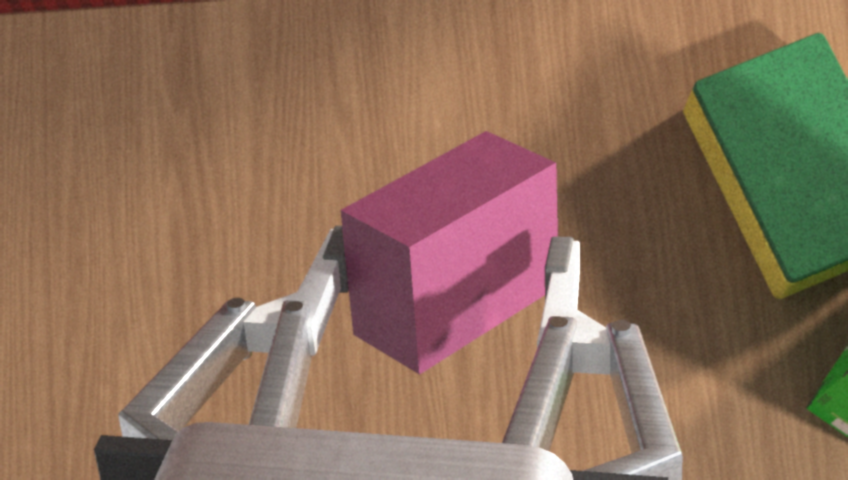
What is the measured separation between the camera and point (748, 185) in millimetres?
773

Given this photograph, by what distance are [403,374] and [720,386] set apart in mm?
143

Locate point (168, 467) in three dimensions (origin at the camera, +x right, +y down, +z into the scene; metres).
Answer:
(-0.053, 0.047, 0.358)

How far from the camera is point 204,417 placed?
779 millimetres

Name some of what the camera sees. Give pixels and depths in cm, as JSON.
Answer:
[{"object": "block", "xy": [449, 249], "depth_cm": 43.8}]

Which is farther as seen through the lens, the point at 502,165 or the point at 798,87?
the point at 798,87

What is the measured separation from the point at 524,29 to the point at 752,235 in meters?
0.148

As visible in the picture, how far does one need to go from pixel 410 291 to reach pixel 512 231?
0.118 ft

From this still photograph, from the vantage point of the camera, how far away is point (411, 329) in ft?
1.451

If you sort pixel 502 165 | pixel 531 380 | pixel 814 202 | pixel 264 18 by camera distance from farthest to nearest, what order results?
pixel 264 18 → pixel 814 202 → pixel 502 165 → pixel 531 380

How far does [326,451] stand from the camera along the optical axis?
0.357m

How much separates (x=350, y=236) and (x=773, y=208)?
1.209ft

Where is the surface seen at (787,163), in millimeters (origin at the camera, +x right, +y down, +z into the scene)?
(162, -34, 775)

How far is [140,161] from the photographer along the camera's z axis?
0.812 meters

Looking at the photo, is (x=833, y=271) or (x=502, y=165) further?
(x=833, y=271)

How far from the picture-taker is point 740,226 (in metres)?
0.800

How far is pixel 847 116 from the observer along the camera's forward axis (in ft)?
2.565

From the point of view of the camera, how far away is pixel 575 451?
30.52 inches
